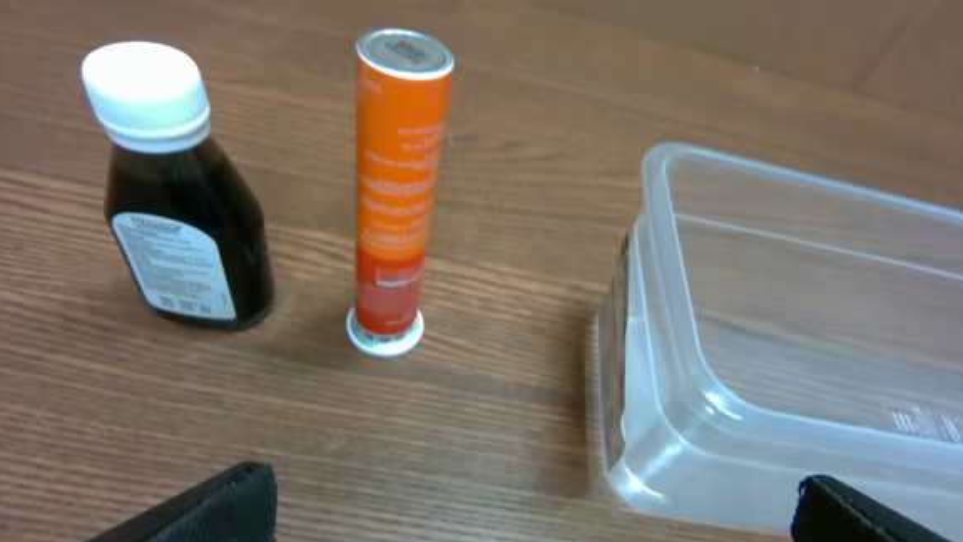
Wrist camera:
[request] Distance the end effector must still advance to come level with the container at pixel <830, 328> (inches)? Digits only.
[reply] 8.6
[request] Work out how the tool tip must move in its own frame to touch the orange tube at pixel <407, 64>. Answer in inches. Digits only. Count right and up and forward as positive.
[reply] -1.4, +2.6, +3.6
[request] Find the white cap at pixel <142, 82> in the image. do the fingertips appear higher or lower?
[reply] lower
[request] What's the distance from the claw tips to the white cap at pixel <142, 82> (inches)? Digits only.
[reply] 6.3
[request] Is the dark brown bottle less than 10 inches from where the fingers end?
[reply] yes
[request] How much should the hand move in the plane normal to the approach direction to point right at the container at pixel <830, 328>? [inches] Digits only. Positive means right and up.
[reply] +7.1, -3.4
